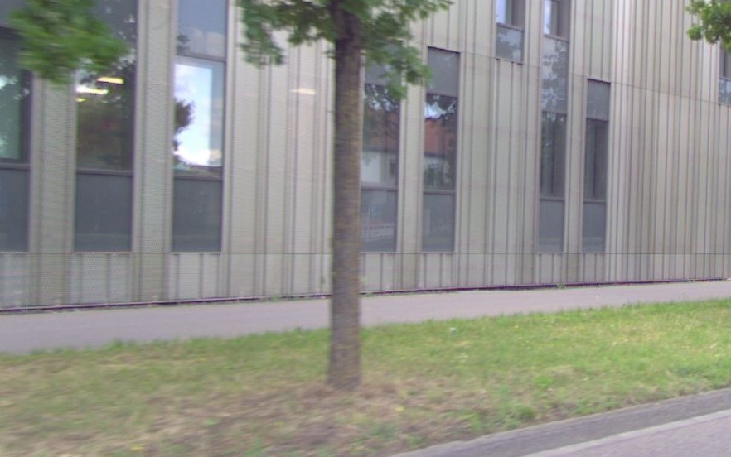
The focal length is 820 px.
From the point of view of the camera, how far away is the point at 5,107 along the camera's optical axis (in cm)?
1192

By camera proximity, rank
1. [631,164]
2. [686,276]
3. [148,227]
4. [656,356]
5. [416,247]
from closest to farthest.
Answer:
[656,356] → [148,227] → [416,247] → [631,164] → [686,276]

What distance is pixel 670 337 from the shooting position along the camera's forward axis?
972 cm

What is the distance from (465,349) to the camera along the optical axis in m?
8.87

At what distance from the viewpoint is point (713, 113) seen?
1954cm

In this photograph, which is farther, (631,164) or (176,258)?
(631,164)

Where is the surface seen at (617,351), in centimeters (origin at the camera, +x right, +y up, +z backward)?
(276, -130, -872)

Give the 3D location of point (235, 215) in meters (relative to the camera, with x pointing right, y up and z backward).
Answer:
(-1.95, 0.19, -13.29)

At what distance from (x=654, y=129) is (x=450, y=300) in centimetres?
773

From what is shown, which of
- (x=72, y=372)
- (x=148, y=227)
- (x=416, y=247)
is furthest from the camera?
(x=416, y=247)

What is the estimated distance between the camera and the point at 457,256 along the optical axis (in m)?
15.5

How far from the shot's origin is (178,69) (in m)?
12.8

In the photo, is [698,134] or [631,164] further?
[698,134]

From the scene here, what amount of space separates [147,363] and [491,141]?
948 cm

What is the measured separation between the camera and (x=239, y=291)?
13.4 meters

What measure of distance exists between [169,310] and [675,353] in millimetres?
7011

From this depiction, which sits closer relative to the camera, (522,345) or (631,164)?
(522,345)

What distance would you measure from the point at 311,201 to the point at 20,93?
440 cm

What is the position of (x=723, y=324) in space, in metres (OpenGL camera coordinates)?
(5.11, -1.32, -11.11)

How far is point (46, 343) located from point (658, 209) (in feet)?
45.2

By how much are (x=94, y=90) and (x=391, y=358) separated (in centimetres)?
653

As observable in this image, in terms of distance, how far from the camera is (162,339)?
30.4 feet

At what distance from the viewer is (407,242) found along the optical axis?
1494 cm
